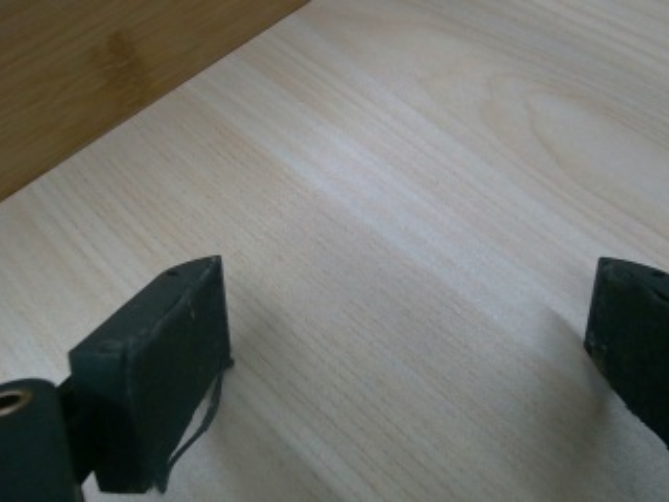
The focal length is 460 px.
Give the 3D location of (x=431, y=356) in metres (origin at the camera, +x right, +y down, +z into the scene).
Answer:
(0.026, 0.028, 0.120)

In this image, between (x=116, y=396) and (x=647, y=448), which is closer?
(x=116, y=396)

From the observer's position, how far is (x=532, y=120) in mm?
154

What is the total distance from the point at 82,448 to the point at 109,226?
101mm

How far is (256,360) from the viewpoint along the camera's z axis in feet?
0.408

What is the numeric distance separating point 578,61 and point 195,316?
165mm

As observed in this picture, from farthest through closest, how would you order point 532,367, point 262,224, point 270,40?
point 270,40, point 262,224, point 532,367

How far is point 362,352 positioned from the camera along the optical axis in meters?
0.122

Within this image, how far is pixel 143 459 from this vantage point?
6.7cm

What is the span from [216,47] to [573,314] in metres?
0.159

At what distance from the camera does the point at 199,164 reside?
0.522ft

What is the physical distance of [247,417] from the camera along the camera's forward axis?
0.118 m

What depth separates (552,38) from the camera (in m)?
0.172

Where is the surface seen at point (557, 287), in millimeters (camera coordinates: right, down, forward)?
(63, 10, 125)

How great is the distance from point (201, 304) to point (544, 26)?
0.568 feet

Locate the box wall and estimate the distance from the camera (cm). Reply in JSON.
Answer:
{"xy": [40, 74], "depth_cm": 14.8}

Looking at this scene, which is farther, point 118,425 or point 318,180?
point 318,180

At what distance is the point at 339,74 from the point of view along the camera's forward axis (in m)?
0.173
